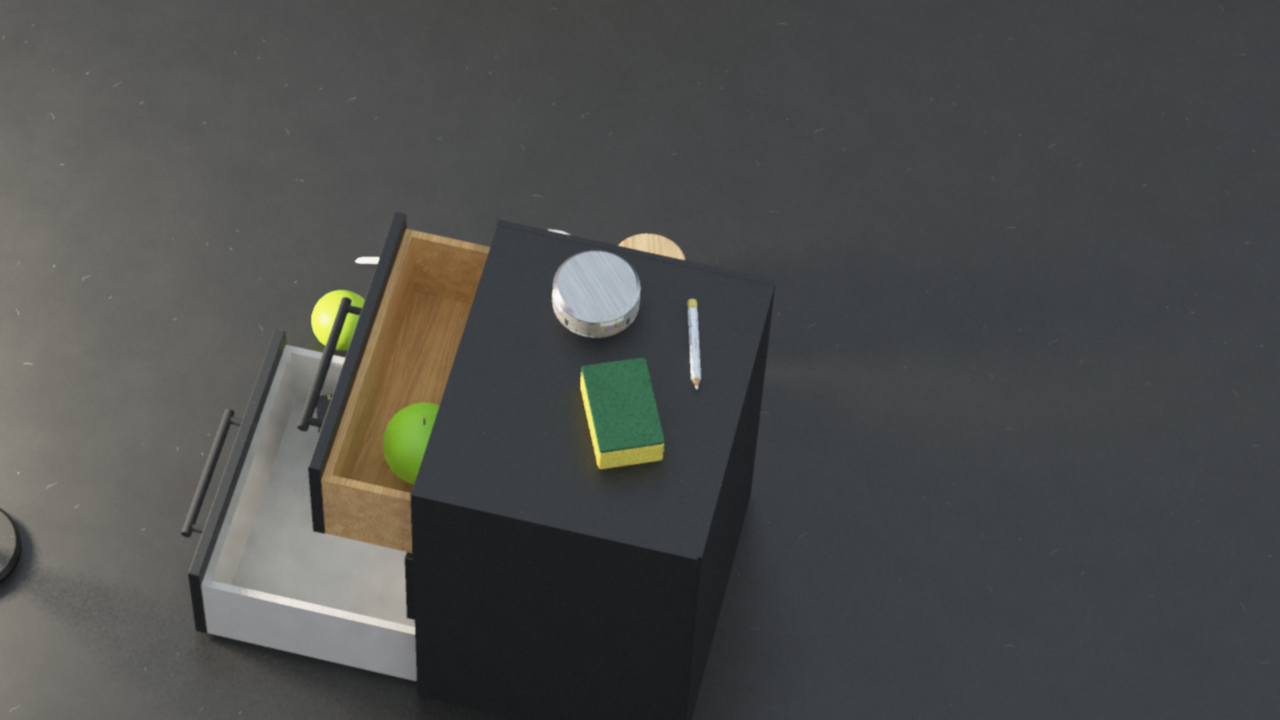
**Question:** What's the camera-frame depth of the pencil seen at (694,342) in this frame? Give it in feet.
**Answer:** The pencil seen at (694,342) has a depth from the camera of 11.9 ft.

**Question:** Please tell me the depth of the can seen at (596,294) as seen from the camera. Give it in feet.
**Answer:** The z-distance from the camera to the can seen at (596,294) is 11.8 ft.

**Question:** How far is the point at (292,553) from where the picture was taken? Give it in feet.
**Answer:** The depth of the point at (292,553) is 12.9 ft.

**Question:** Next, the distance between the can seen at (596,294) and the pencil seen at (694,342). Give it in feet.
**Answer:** The pencil seen at (694,342) lies at a distance from the can seen at (596,294) of about 0.3 ft.

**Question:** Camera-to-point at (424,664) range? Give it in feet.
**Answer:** The z-distance from the camera to the point at (424,664) is 12.5 ft.

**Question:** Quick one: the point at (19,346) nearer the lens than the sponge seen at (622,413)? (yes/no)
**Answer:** no

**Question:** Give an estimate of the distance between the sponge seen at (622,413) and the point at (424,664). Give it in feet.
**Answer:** A string stretched from the sponge seen at (622,413) to the point at (424,664) would measure 1.4 ft.

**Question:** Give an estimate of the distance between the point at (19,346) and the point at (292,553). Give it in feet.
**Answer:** The point at (292,553) lies at a distance from the point at (19,346) of about 1.3 ft.

